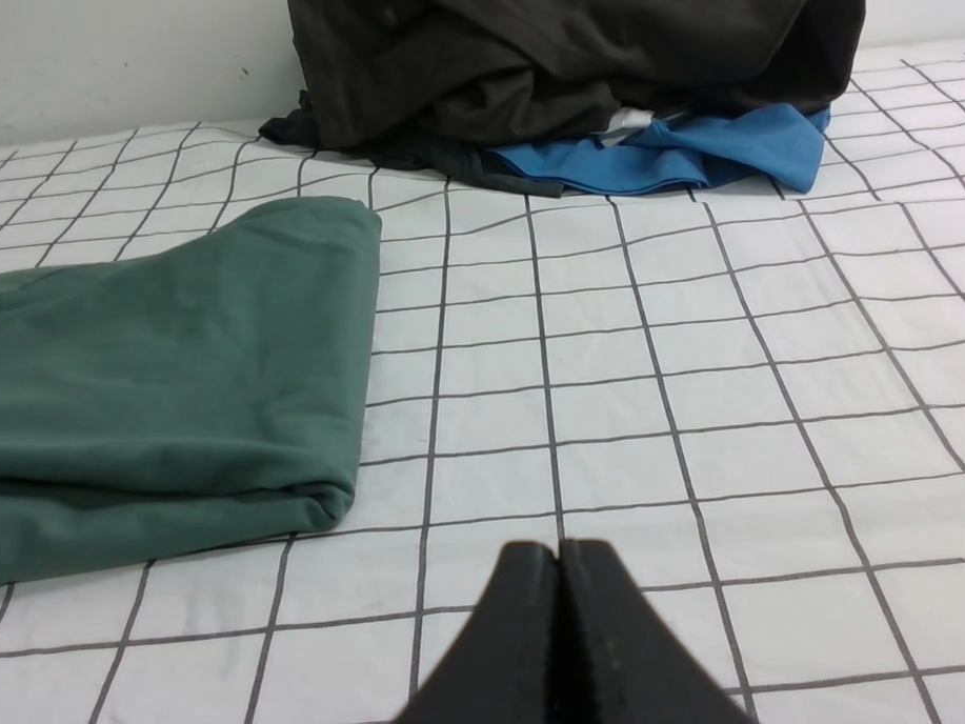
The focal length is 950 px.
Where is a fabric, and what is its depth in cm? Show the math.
Pixel: (704, 152)
Opposite edges: (496, 152), (822, 147)
Span in the image = sqrt((822 - 496)^2 + (152 - 147)^2) = 326 px
True span ≈ 19.4 cm
Depth = focal length * true span / span in the image = 950 * 19.4 / 326 = 56.5 cm
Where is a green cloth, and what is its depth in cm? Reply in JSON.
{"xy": [97, 415], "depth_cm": 37.8}
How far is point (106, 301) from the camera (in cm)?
45.7
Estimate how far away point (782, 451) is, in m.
0.358
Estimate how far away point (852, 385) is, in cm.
38.7
